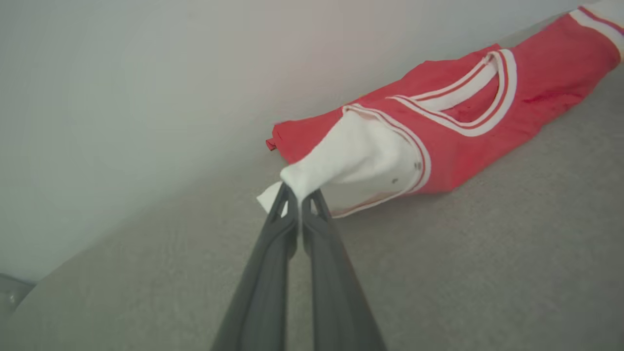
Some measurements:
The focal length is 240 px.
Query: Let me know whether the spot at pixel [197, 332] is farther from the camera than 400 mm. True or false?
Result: false
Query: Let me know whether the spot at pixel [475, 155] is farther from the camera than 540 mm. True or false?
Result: false
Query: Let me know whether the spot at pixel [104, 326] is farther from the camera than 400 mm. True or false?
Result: false
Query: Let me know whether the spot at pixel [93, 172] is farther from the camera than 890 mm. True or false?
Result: false
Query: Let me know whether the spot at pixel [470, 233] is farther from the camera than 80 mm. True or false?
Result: true
